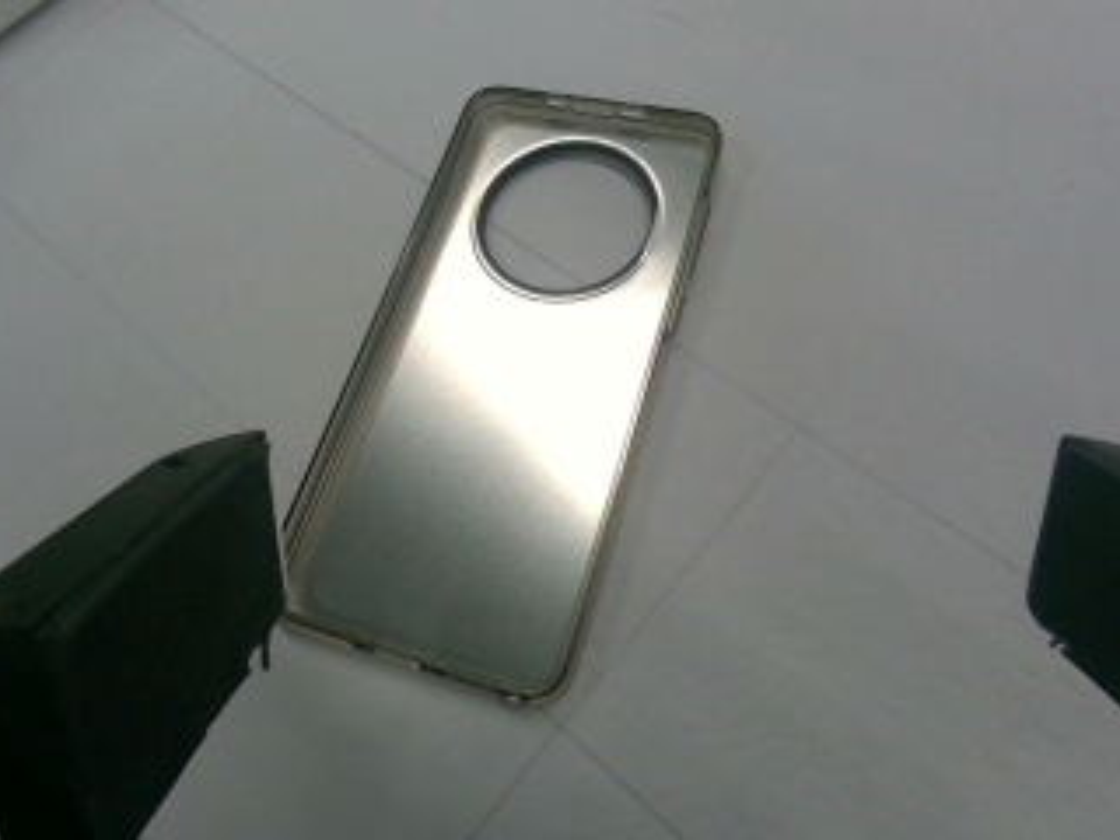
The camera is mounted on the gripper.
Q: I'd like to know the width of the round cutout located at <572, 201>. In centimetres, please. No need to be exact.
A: That'd be about 5 centimetres.
